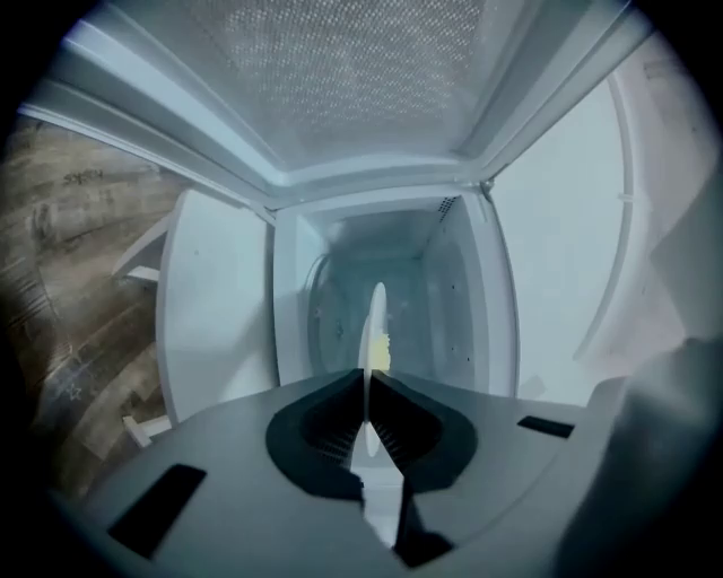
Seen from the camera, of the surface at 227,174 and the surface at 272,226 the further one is the surface at 272,226.
